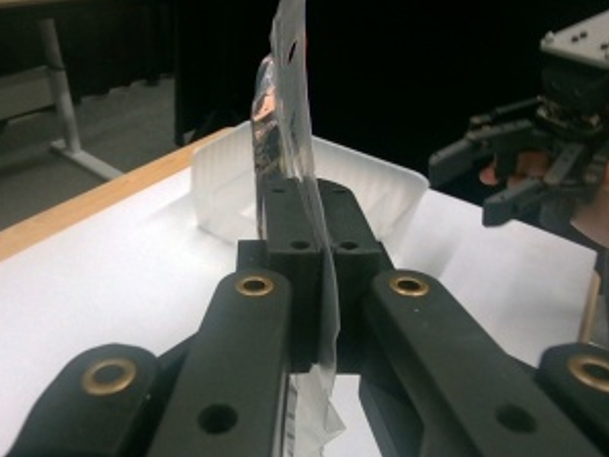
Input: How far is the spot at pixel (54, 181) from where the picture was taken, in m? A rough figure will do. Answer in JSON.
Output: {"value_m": 1.74}
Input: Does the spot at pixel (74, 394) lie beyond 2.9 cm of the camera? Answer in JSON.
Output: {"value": true}
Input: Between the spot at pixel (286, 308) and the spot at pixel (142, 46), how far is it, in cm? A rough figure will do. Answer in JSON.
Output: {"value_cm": 280}
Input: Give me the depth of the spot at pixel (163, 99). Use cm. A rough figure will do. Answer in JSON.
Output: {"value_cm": 249}
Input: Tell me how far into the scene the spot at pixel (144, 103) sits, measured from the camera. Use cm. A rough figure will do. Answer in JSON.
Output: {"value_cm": 243}
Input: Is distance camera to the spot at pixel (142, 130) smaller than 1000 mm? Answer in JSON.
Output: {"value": false}
